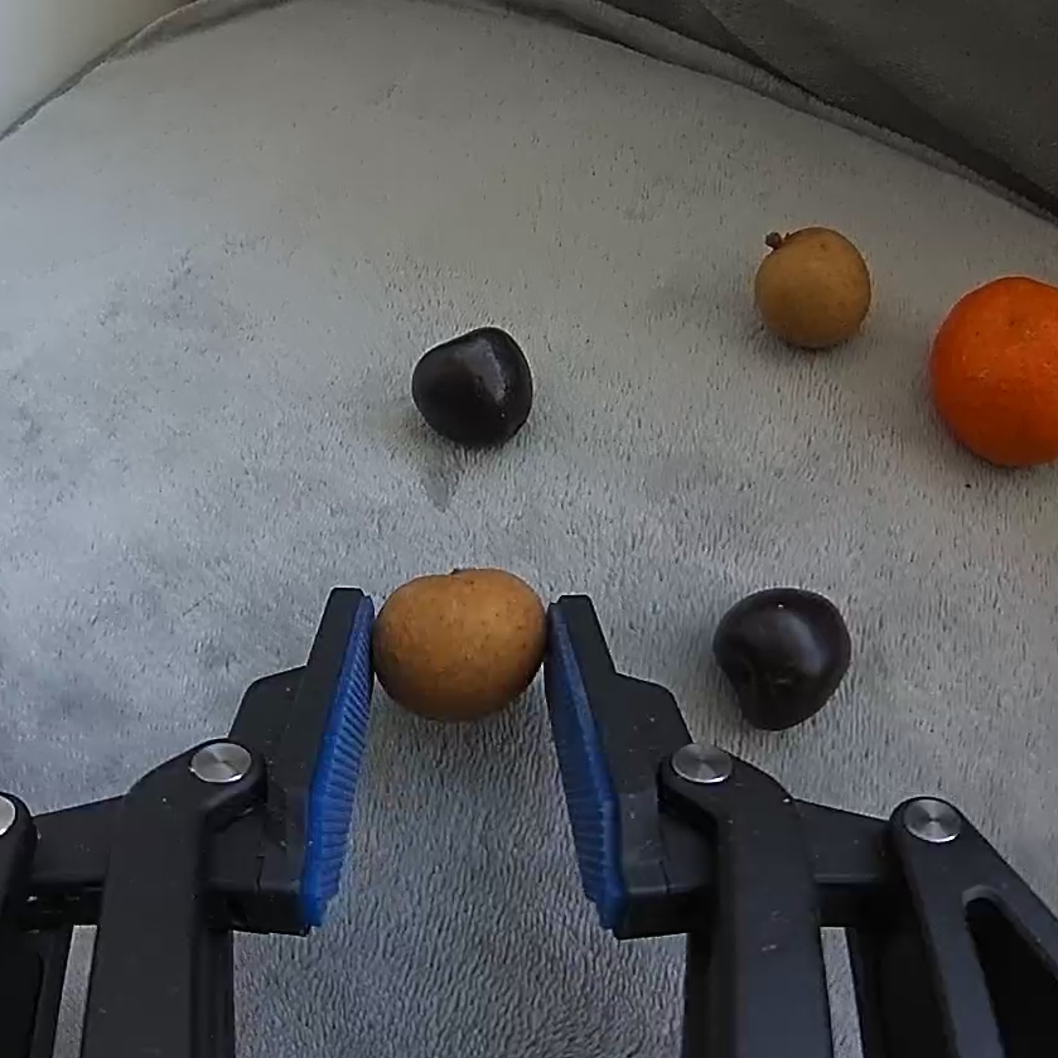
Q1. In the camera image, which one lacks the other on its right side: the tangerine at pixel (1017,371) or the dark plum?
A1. The tangerine.

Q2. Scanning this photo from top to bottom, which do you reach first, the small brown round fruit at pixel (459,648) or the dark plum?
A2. The dark plum.

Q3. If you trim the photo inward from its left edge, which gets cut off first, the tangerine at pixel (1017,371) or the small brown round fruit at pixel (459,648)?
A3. The small brown round fruit.

